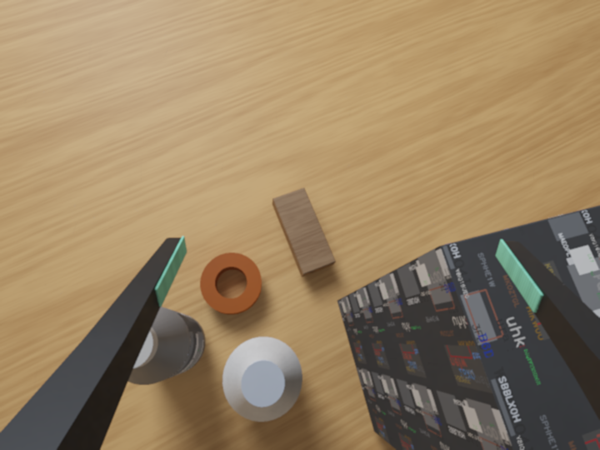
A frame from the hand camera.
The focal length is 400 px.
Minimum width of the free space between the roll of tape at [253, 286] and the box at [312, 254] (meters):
0.04 metres
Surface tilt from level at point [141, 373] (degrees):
62°
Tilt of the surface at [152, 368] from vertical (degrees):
28°
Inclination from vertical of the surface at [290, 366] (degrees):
35°
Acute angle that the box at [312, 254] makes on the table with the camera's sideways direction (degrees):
68°
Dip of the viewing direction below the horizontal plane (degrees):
73°
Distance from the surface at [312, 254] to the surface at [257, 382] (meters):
0.17 metres
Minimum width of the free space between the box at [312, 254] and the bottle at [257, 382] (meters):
0.07 metres
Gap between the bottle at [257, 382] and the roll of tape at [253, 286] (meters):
0.03 metres
